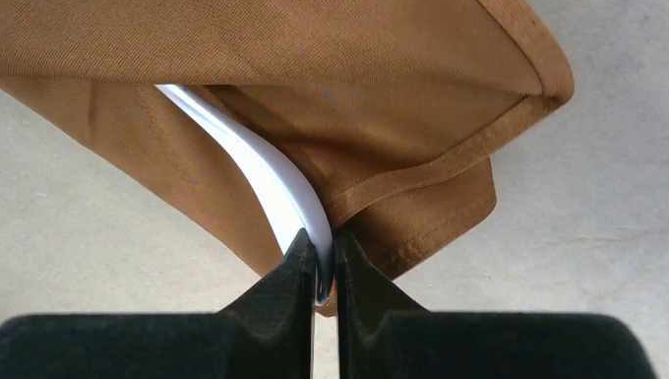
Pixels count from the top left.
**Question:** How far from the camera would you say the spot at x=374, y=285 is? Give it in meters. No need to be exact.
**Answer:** 0.09 meters

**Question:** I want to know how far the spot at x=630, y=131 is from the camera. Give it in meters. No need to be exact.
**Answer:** 0.14 meters

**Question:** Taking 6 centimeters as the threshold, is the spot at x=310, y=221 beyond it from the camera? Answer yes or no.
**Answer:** yes

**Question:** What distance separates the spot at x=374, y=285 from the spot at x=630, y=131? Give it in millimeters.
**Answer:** 109 millimeters

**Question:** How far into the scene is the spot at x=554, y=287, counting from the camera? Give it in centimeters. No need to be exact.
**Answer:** 18 centimeters

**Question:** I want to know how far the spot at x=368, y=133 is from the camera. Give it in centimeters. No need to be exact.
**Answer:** 14 centimeters

